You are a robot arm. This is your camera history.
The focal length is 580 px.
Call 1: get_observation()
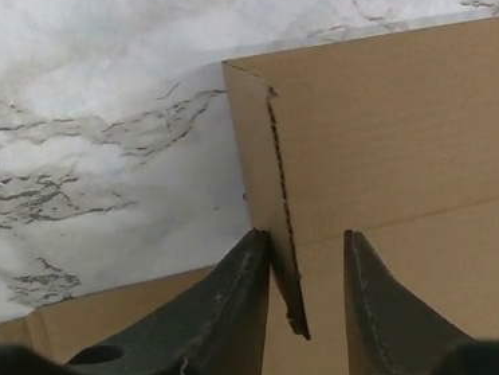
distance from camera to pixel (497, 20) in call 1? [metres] 0.178 m
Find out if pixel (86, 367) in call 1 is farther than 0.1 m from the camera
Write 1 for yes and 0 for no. 0
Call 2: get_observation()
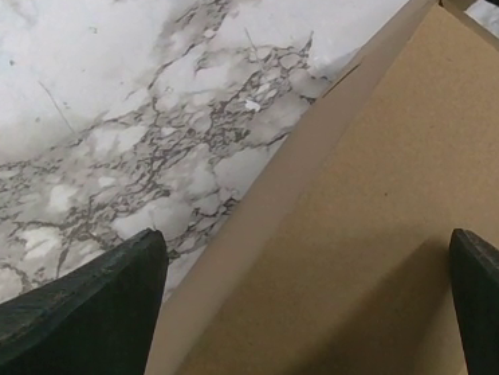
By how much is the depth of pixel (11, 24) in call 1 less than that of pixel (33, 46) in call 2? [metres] 0.153 m
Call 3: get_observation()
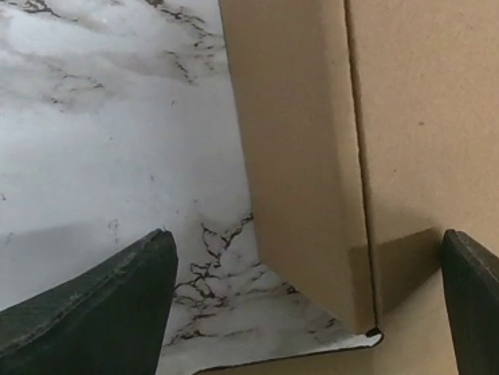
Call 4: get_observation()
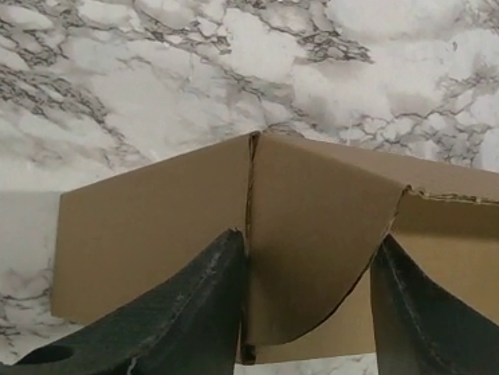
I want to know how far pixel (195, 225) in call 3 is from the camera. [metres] 0.188 m
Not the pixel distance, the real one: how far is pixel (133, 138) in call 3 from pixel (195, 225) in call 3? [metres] 0.034 m
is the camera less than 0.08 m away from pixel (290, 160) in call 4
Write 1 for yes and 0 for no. 0
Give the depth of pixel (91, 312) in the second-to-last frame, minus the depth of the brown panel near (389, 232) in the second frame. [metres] -0.047 m
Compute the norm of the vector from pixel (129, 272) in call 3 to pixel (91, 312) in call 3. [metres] 0.019 m
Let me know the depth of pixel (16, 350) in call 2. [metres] 0.085 m
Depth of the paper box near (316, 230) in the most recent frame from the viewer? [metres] 0.141 m
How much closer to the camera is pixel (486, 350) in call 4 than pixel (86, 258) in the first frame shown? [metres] 0.103 m
